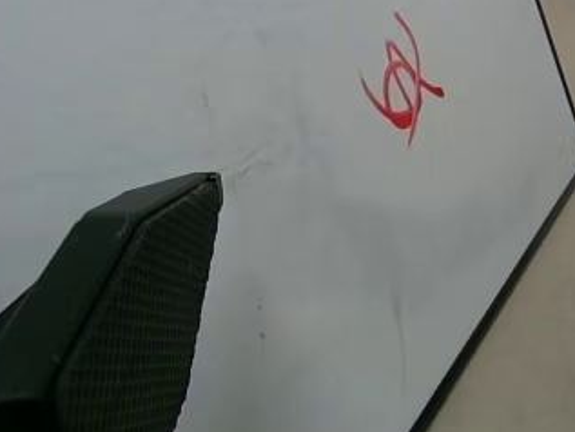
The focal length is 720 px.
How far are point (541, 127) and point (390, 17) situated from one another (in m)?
0.116

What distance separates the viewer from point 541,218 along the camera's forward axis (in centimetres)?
27.5

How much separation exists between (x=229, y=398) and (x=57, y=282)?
71 mm

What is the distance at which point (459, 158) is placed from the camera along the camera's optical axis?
0.745 ft

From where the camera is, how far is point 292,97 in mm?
167

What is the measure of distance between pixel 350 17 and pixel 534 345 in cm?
11.7

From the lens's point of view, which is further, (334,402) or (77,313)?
(334,402)

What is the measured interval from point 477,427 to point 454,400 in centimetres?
1.2

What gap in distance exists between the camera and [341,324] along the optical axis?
0.552ft

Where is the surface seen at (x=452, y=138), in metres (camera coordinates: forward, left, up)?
(0.226, -0.053, 0.025)

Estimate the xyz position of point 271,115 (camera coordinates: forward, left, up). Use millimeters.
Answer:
(161, 3, 23)

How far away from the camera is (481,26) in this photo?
10.12 inches

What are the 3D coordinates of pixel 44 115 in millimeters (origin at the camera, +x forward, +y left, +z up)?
(121, 39, 17)

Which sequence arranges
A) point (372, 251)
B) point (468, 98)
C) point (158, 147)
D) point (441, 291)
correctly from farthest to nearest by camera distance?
point (468, 98), point (441, 291), point (372, 251), point (158, 147)

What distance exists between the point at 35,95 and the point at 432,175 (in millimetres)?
124

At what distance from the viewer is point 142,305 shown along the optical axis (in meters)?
0.078

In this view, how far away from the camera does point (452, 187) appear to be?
0.221 m

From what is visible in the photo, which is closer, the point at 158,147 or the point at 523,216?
the point at 158,147

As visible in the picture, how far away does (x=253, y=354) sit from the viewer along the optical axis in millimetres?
145

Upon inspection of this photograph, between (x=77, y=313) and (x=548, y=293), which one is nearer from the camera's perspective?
(x=77, y=313)

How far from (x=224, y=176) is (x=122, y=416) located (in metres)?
0.078

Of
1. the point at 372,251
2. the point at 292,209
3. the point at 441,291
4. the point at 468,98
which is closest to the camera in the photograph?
the point at 292,209

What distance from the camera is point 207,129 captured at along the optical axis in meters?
0.146
